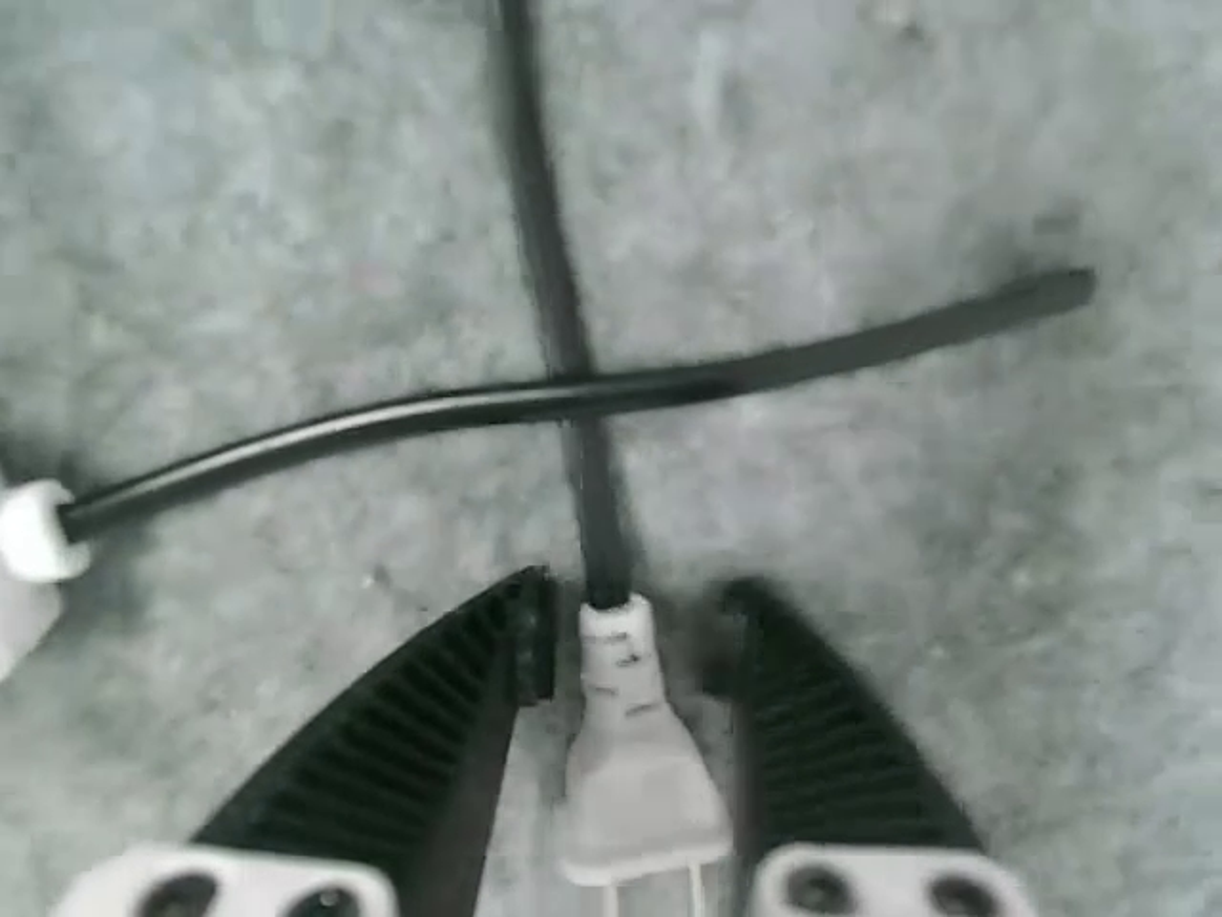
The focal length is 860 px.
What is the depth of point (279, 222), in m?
0.10
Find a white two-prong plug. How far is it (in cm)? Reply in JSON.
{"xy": [642, 812], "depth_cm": 11.1}
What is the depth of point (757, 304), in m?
0.11
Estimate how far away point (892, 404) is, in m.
0.12
